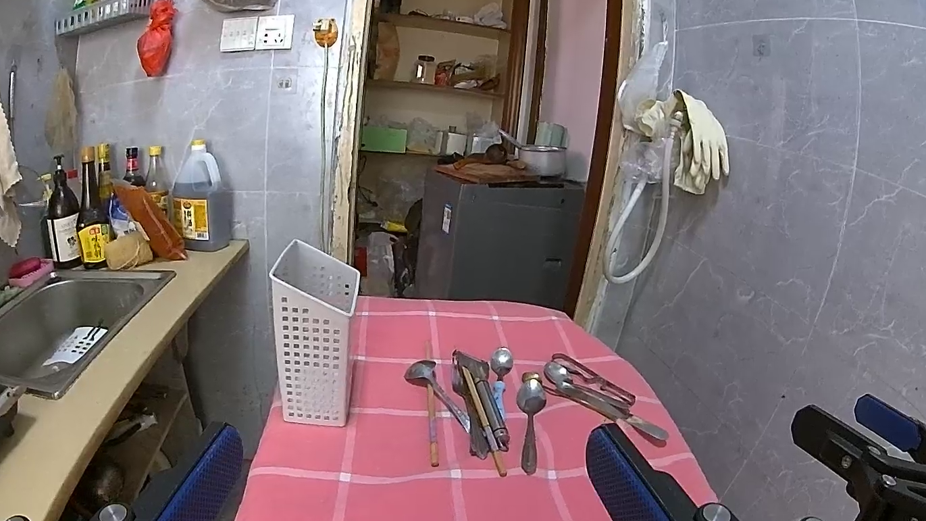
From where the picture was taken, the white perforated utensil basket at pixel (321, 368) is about 39.2 cm away.
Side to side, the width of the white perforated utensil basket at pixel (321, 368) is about 7.1 cm.
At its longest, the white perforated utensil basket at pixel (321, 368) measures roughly 19.0 cm.
